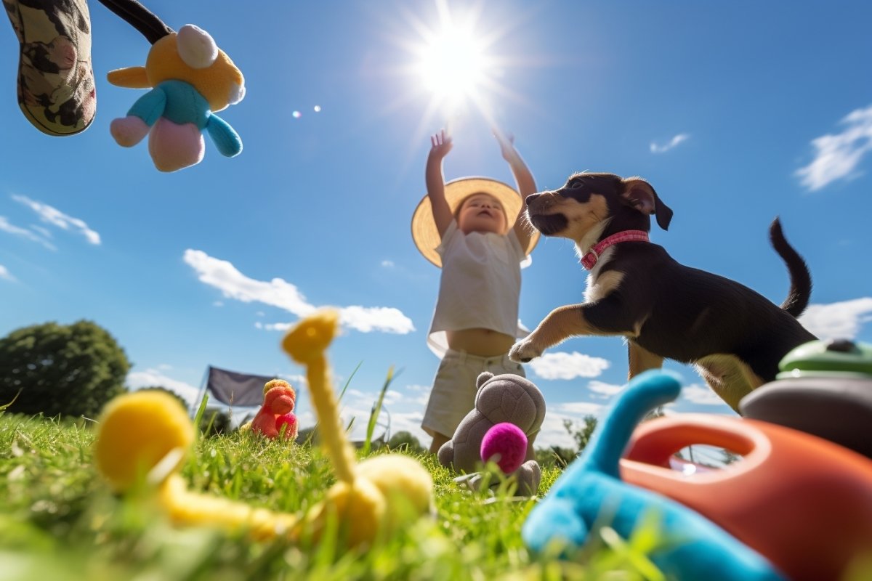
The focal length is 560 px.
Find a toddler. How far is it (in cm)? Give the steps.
Position in the image: (471, 279)
Edge pixels: (435, 451), (495, 132)
Size in the image = √((495 − 435)² + (451 − 132)²) = 325 px
Actual size ≈ 84.6 cm
Distance = focal length × actual size / size in the image = 560 × 84.6 / 325 = 145.8 cm
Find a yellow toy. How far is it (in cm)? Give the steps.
Position in the image: (170, 436)
Edge pixels: (97, 436), (432, 486)
Size in the image = √((432 − 97)² + (486 − 436)²) = 339 px
Actual size ≈ 19.0 cm
Distance = focal length × actual size / size in the image = 560 × 19.0 / 339 = 31.4 cm
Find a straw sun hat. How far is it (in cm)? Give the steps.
Position in the image: (454, 200)
Edge pixels: (411, 229), (518, 193)
Size in the image = √((518 − 411)² + (229 − 193)²) = 113 px
Actual size ≈ 33.6 cm
Distance = focal length × actual size / size in the image = 560 × 33.6 / 113 = 166.5 cm
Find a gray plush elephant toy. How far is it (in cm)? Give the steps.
Position in the image: (491, 414)
Edge pixels: (467, 483), (524, 378)
Size in the image = √((524 − 467)² + (483 − 378)²) = 119 px
Actual size ≈ 17.3 cm
Distance = focal length × actual size / size in the image = 560 × 17.3 / 119 = 81.4 cm
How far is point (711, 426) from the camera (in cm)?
37.9
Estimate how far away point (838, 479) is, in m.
0.325
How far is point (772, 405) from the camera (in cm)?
40.1
